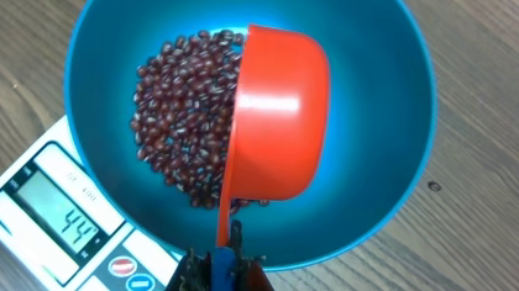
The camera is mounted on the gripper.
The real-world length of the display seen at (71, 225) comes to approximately 0.052 metres.
